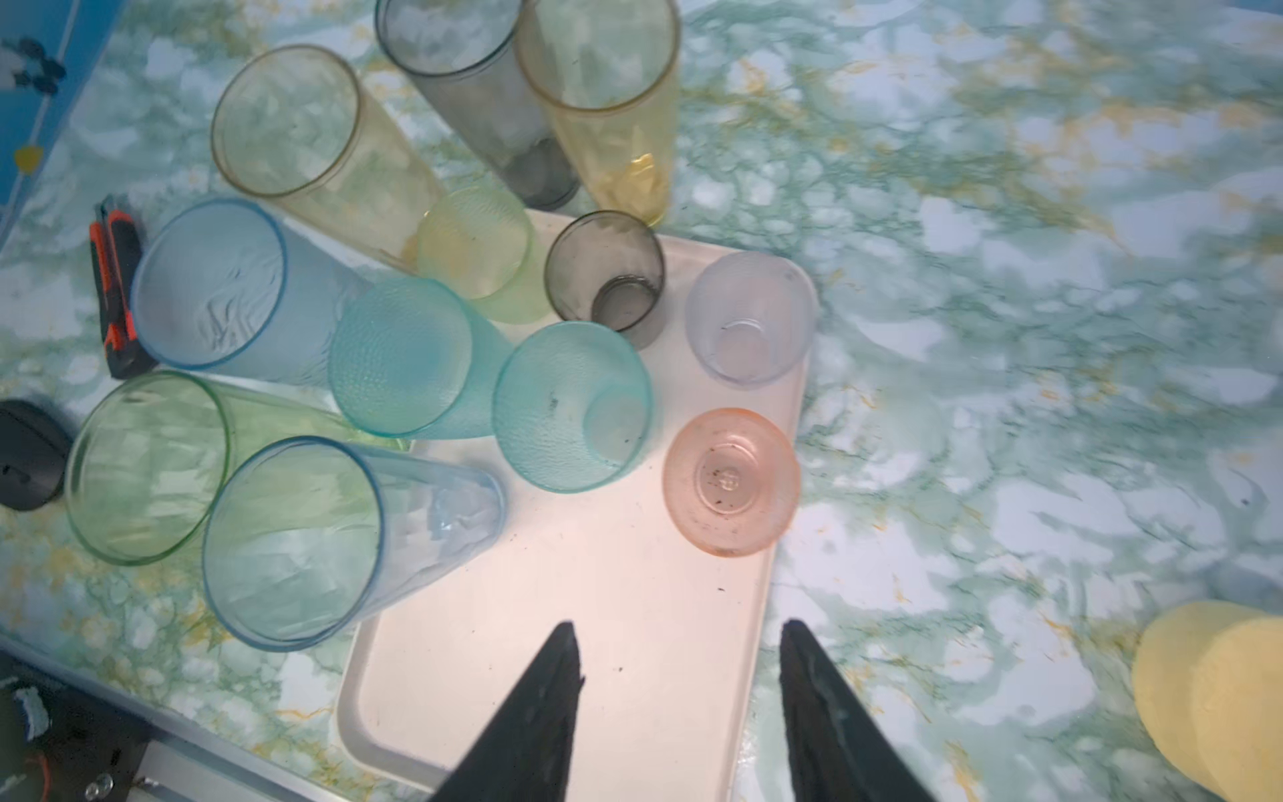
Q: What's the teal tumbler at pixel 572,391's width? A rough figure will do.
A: It measures about 8 cm.
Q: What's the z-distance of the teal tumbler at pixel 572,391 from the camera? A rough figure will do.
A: Close to 22 cm.
